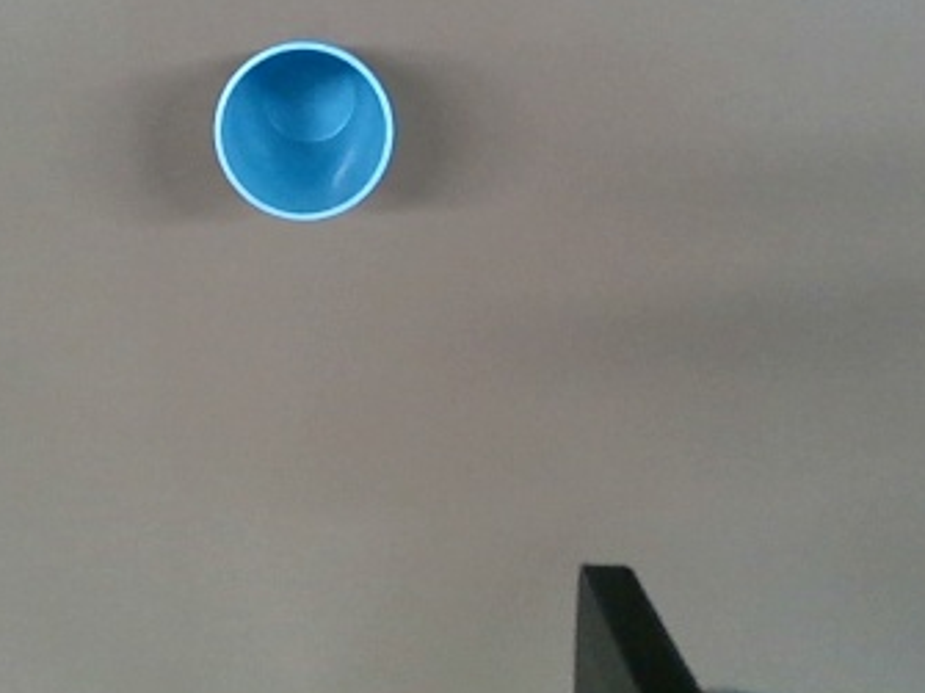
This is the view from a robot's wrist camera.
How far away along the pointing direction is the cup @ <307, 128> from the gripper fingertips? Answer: Around 41.6 centimeters.
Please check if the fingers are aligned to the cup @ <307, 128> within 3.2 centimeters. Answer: No.
